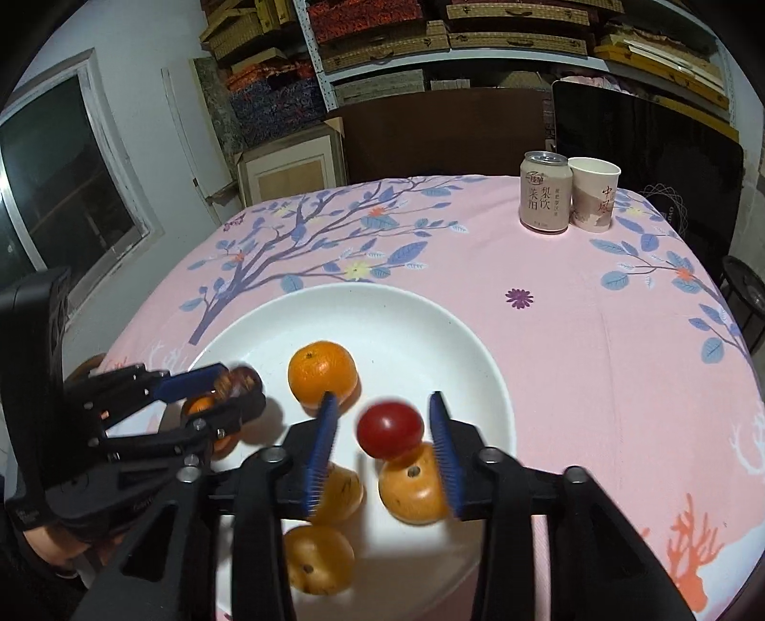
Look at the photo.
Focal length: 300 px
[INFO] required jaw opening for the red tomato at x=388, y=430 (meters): 0.028
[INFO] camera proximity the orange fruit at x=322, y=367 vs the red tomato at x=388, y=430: red tomato
